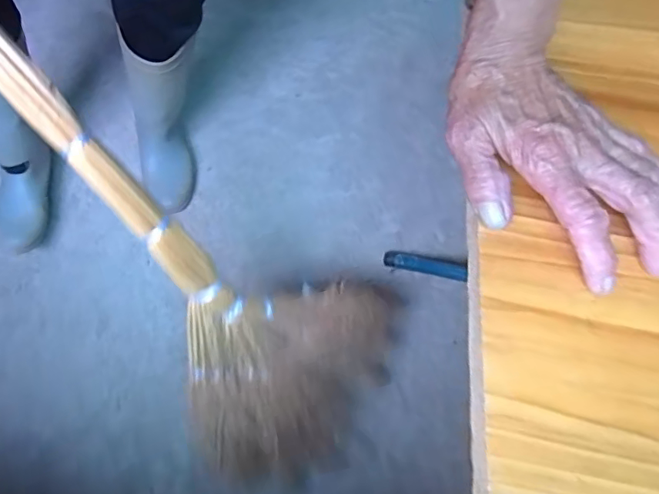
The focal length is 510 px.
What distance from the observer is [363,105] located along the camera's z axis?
3.239ft

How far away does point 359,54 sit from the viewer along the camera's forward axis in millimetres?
1030

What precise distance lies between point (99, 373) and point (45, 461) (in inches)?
5.11

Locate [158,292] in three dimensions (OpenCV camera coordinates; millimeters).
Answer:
(-273, 72, 786)

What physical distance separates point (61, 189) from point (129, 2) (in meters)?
0.387

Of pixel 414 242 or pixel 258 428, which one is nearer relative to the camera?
pixel 258 428

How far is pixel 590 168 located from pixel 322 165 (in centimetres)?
67.5

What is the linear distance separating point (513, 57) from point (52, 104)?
0.366 meters

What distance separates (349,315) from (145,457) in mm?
354

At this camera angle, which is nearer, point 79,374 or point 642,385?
point 642,385

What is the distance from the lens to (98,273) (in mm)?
785

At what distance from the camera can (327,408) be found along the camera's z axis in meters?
0.692

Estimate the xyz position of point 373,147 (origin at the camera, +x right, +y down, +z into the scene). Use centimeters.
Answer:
(7.6, -18.9, 96.0)

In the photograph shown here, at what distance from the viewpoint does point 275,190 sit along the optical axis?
90.4 cm

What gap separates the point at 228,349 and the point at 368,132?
0.537m

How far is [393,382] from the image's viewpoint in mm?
833

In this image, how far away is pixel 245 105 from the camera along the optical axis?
3.155 feet

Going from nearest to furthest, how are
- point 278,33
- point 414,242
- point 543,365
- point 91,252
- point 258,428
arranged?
point 543,365
point 258,428
point 91,252
point 414,242
point 278,33

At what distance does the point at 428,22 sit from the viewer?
107.8 cm

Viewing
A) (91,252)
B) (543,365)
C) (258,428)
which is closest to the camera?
(543,365)

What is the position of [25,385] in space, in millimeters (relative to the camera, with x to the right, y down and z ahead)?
(-451, 207, 714)

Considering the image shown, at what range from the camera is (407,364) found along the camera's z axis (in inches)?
33.37

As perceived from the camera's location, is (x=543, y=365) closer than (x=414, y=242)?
Yes
